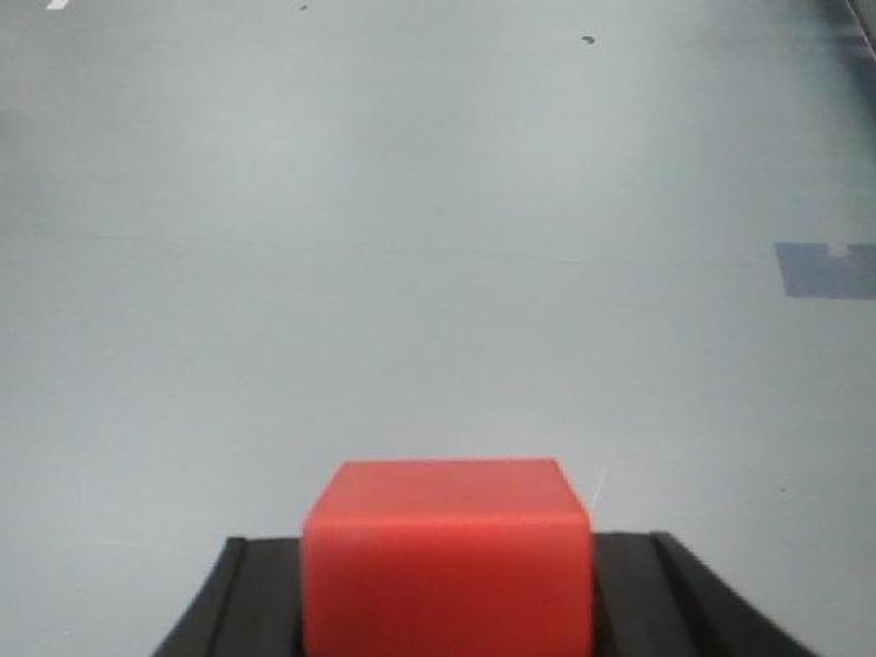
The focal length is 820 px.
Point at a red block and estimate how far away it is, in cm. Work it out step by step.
Position in the image: (449, 571)
Edge pixels: (305, 625), (592, 625)
Apparent span = 592 - 305 = 287 px
Physical span ≈ 3.1 cm
Distance = focal length · physical span / apparent span = 820 · 3.1 / 287 = 8.9 cm
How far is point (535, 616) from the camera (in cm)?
8.9
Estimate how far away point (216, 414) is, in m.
1.379
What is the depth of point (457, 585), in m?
0.087
